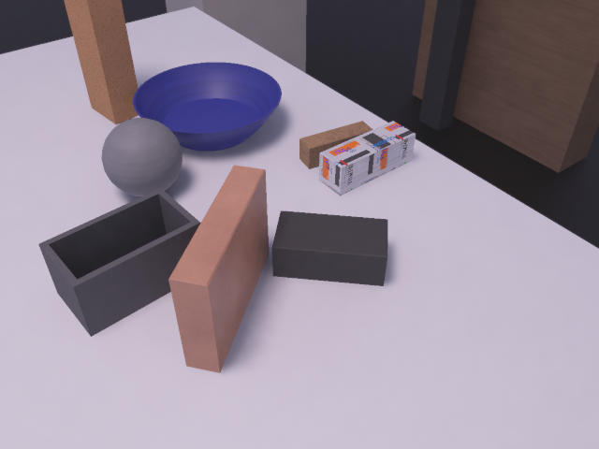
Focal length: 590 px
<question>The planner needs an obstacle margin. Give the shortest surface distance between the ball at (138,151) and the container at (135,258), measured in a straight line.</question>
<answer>3.1 cm</answer>
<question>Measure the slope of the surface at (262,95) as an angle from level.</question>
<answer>52°</answer>
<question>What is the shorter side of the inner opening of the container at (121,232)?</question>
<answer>3.7 cm</answer>
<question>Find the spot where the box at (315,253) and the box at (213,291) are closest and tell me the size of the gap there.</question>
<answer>0.6 cm</answer>
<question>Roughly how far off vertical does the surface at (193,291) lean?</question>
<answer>0°</answer>
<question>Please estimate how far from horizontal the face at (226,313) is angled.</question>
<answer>90°</answer>
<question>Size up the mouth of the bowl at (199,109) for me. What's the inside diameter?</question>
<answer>12.0 cm</answer>
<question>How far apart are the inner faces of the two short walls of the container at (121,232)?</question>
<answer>7.3 cm</answer>
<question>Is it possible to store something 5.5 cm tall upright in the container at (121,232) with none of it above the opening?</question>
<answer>no</answer>
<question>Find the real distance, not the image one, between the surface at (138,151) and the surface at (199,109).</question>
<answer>13.7 cm</answer>
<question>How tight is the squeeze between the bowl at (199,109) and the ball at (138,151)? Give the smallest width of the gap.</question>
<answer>0.6 cm</answer>
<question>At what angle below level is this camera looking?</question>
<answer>40°</answer>
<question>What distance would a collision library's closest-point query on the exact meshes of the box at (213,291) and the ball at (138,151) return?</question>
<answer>7.3 cm</answer>
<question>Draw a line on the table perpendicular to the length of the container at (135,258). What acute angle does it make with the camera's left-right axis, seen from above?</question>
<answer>48°</answer>
